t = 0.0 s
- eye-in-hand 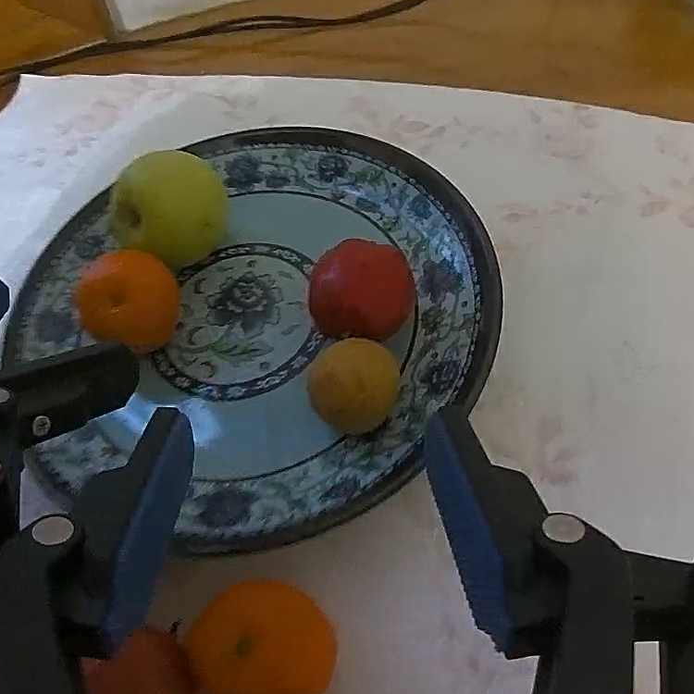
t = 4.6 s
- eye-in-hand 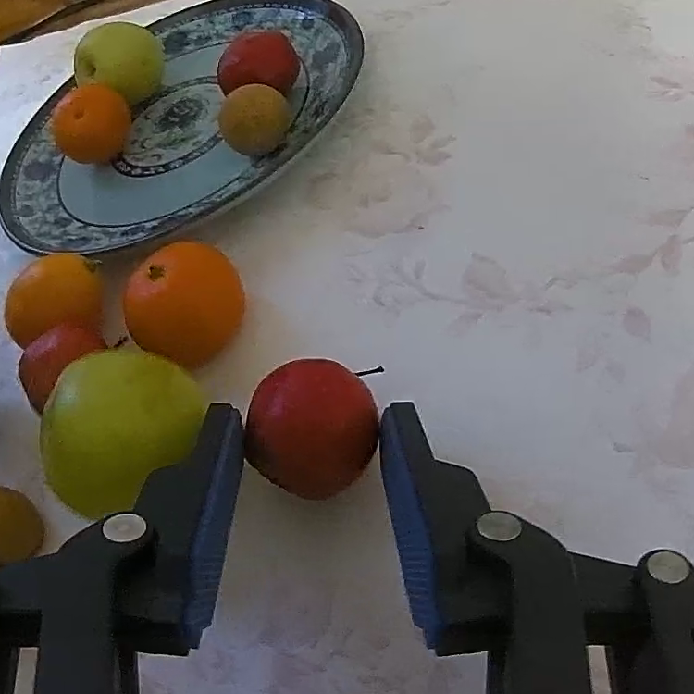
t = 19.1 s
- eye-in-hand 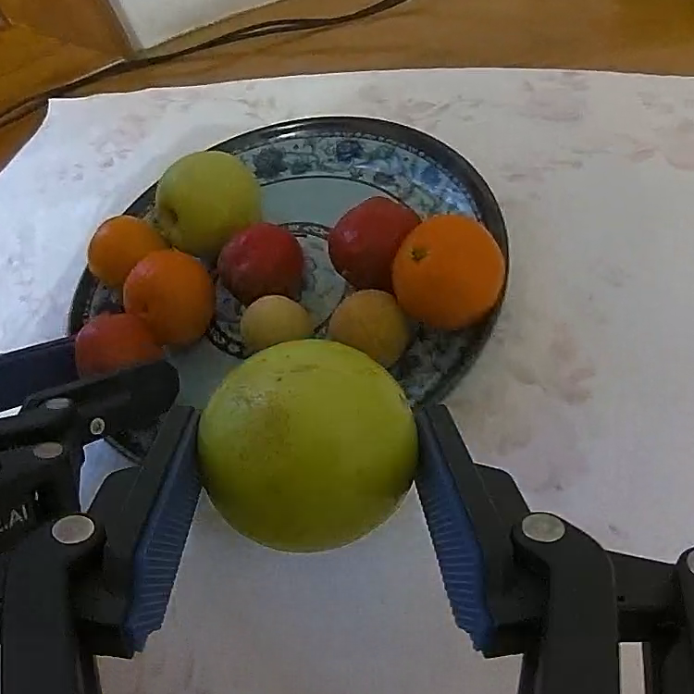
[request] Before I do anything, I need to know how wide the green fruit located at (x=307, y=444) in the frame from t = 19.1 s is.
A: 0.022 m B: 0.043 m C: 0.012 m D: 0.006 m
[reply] B
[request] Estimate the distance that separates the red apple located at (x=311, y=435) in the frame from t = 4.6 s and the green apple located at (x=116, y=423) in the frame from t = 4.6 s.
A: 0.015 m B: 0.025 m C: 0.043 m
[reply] C
